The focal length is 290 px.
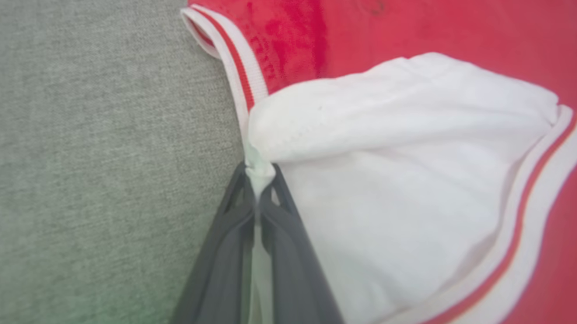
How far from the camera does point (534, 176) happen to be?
11.9cm

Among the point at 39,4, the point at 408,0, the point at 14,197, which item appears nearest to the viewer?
the point at 14,197

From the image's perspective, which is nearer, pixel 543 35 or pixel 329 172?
pixel 329 172

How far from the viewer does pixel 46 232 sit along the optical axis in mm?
89

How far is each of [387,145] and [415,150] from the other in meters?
0.013

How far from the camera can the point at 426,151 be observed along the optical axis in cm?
11.4

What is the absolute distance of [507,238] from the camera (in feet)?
0.366

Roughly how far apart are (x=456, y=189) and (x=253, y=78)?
89mm

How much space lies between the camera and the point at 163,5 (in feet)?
0.417

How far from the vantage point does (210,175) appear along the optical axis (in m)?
0.105

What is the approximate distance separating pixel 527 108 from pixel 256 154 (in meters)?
0.117

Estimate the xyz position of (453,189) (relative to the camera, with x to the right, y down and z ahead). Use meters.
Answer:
(0.063, 0.010, 0.112)

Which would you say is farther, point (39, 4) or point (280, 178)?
point (39, 4)

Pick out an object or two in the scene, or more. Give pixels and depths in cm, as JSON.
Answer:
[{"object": "white sleeve", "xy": [392, 180], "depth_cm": 10.9}]

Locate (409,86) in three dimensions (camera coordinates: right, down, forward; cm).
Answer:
(4.8, -3.0, 11.4)

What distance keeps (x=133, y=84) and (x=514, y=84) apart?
0.535 feet

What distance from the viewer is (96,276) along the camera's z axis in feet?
0.290

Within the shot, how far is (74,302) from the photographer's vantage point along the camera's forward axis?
85mm
